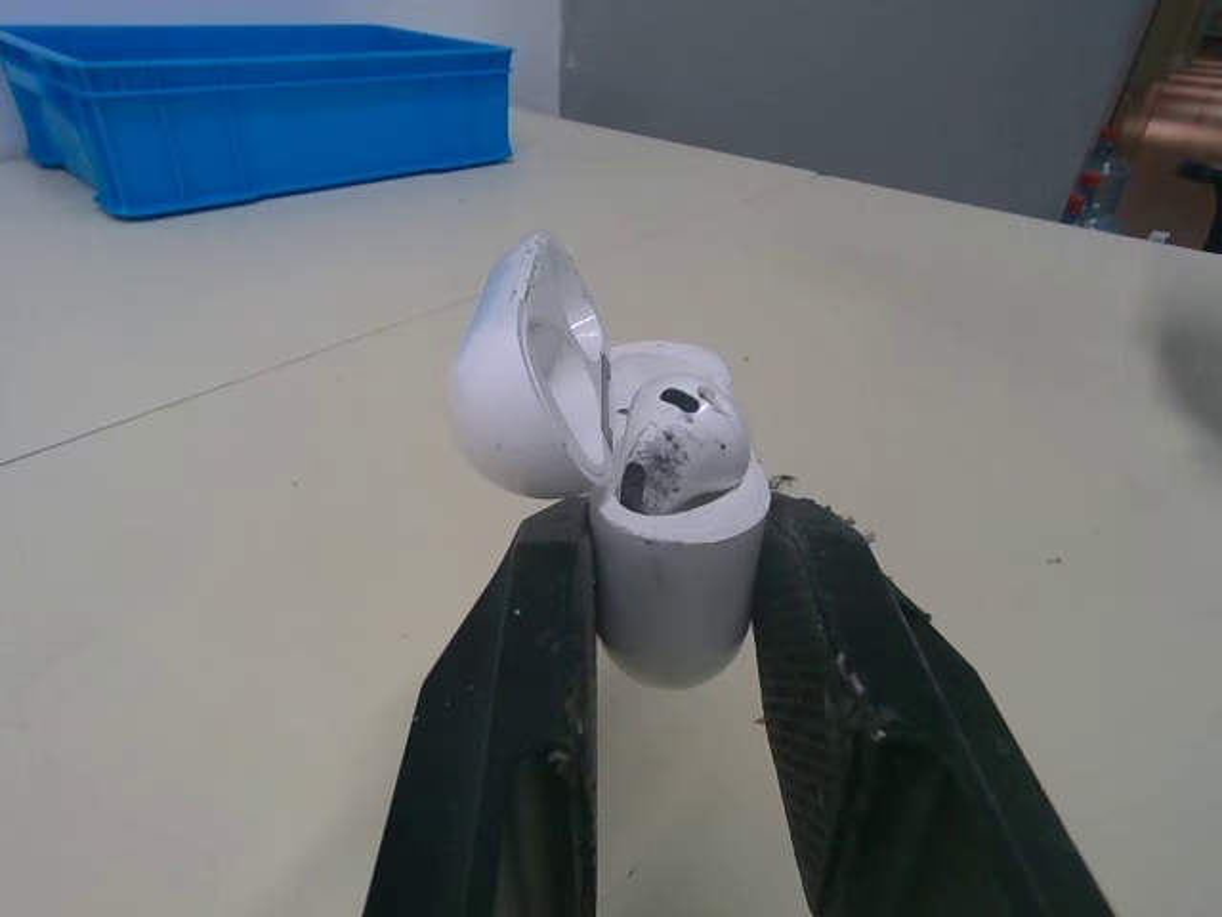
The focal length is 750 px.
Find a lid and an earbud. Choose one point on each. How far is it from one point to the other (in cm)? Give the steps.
Lid: pixel (531, 367), depth: about 7.5 cm
Earbud: pixel (684, 444), depth: about 7.6 cm
Offset across the image: about 1.7 cm
Depth offset = 7.6 - 7.5 = 0.1 cm
Straight-line distance = sqrt(offset across the image^2 + depth offset^2) = sqrt(1.7^2 + 0.1^2) = 1.7 cm
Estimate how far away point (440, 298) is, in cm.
35.4
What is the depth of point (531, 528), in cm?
7.9
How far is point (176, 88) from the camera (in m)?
0.410
